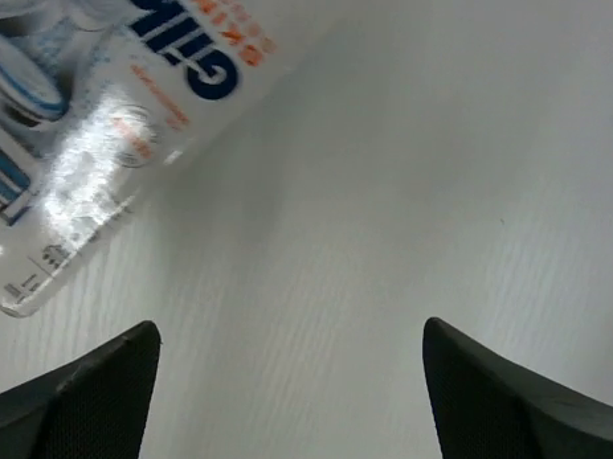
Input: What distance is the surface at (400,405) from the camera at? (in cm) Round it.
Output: 27 cm.
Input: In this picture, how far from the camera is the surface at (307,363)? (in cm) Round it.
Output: 25 cm.
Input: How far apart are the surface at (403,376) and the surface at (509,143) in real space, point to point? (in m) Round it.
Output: 0.13 m.
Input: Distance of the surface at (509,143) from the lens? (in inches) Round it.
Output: 10 in.
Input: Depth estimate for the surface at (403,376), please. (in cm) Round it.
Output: 26 cm.
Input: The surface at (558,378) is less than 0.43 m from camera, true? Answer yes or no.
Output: Yes.
